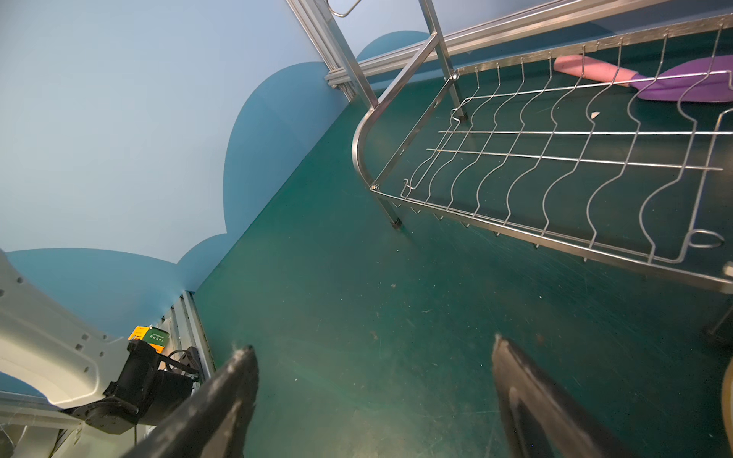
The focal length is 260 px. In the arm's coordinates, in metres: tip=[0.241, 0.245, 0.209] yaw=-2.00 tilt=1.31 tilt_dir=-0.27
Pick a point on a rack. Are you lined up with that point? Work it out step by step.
Rack: pixel (576, 182)
Where the gripper would land if lowered straight down: (485, 432)
Error right in the picture ≈ 0.168 m
Error up in the picture ≈ 0.196 m
Picture right, in the arm's axes = (cos(yaw), sin(yaw)) = (cos(-2.00), sin(-2.00)) = (-0.416, -0.909)
Picture up, in the arm's axes = (-sin(yaw), cos(yaw)) = (0.909, -0.416)
Move = error right × picture right + error up × picture up = 0.168 × (-0.416, -0.909) + 0.196 × (0.909, -0.416) = (0.108, -0.234) m
Goal = tip + move = (0.241, 0.245) + (0.108, -0.234) = (0.349, 0.011) m
Length of the move = √(0.108² + (-0.234)²) = 0.258 m
Lined up (within 0.02 m)? 0.258 ≥ 0.02, so no
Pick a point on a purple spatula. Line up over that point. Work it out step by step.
Purple spatula: pixel (673, 84)
Where the gripper would land if lowered straight down: (485, 432)
Error right in the picture ≈ 0.294 m
Error up in the picture ≈ 0.258 m
Picture right, in the arm's axes = (cos(yaw), sin(yaw)) = (cos(-2.00), sin(-2.00)) = (-0.416, -0.909)
Picture up, in the arm's axes = (-sin(yaw), cos(yaw)) = (0.909, -0.416)
Move = error right × picture right + error up × picture up = 0.294 × (-0.416, -0.909) + 0.258 × (0.909, -0.416) = (0.112, -0.375) m
Goal = tip + move = (0.241, 0.245) + (0.112, -0.375) = (0.353, -0.130) m
Length of the move = √(0.112² + (-0.375)²) = 0.391 m
Already lined up (within 0.02 m)? 0.391 ≥ 0.02, so no
